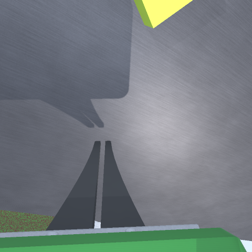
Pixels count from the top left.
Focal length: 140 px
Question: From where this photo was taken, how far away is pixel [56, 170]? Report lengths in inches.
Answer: The depth is 6.9 in.

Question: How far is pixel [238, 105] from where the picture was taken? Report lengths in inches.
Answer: About 5.4 in.

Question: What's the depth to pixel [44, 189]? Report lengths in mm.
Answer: Roughly 201 mm from the viewpoint.

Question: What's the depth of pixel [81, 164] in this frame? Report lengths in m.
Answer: It's 0.172 m away.

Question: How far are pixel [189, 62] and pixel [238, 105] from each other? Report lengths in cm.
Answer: About 7.0 cm, straight-line.

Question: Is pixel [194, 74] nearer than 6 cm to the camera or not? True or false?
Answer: False

